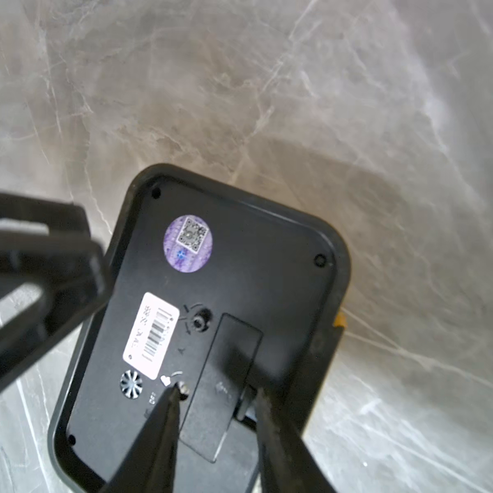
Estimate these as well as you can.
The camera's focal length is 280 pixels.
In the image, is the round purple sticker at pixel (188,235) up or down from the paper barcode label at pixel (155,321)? up
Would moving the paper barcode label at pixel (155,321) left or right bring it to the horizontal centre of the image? right
